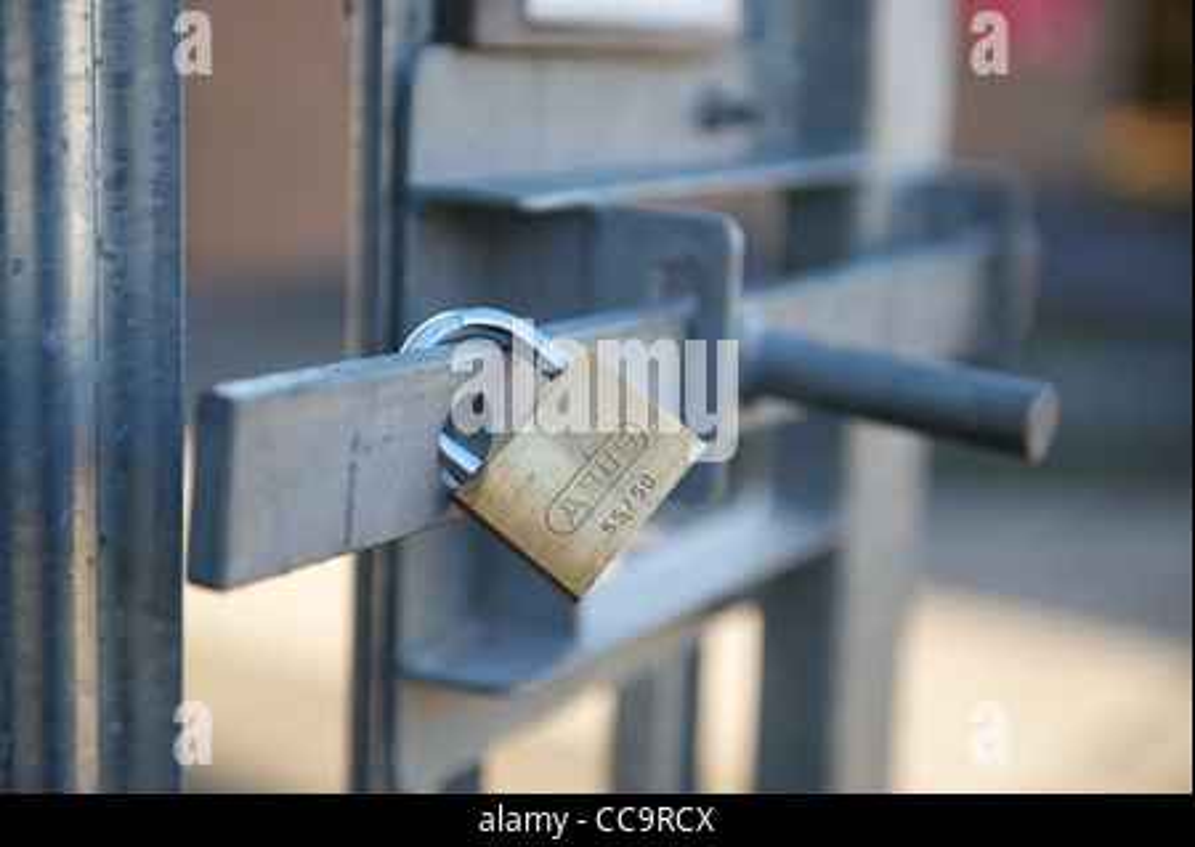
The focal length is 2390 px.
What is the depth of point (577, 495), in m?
0.60
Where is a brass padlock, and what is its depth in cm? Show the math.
Location: (569, 463)
Endpoints: (466, 311), (625, 545)
Apparent span = √((625 - 466)² + (545 - 311)²) = 283 px
Physical span ≈ 7.1 cm
Distance = focal length · physical span / apparent span = 2390 · 7.1 / 283 = 60.0 cm
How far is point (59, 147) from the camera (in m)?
0.59
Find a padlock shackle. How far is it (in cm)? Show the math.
Location: (495, 333)
Endpoints: (450, 487), (503, 311)
Apparent span = √((503 - 450)² + (487 - 311)²) = 184 px
Physical span ≈ 4.6 cm
Distance = focal length · physical span / apparent span = 2390 · 4.6 / 184 = 59.8 cm
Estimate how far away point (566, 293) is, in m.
0.76
